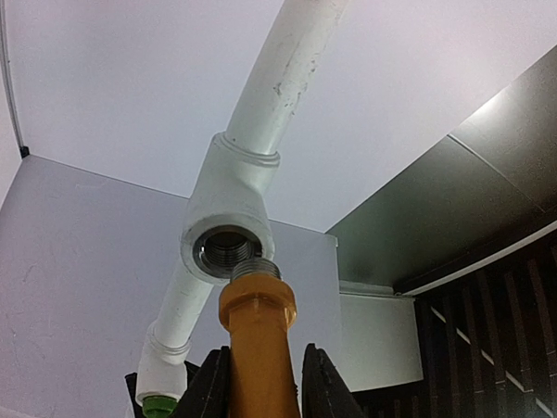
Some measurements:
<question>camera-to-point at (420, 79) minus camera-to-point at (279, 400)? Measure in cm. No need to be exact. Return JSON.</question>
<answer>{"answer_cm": 44}</answer>
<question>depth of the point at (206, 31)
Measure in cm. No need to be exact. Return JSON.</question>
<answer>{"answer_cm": 43}</answer>
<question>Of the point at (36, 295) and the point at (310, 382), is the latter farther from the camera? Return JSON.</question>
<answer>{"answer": false}</answer>
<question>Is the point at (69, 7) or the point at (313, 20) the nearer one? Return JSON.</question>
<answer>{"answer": "point at (313, 20)"}</answer>
